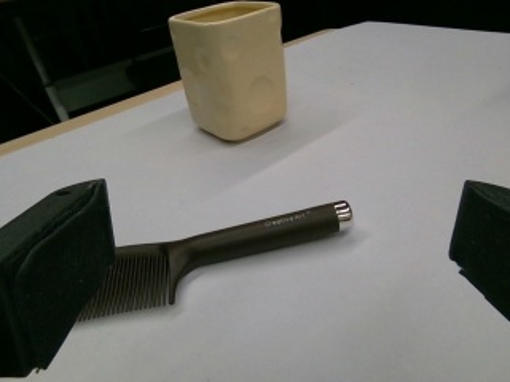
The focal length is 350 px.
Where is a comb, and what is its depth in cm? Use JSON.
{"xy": [152, 266], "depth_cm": 20.2}
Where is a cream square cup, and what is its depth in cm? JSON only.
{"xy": [227, 35], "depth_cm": 27.0}
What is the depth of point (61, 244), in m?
0.070
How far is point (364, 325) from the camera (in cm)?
17.0
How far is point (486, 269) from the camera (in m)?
0.080
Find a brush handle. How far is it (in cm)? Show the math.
Position in the image: (292, 228)
Opposite edges: (172, 260), (351, 210)
Apparent span = sqrt((351 - 172)**2 + (260 - 210)**2) = 186 px
Actual span ~ 11.2 cm
Depth = focal length * actual span / apparent span = 350 * 11.2 / 186 = 21.1 cm
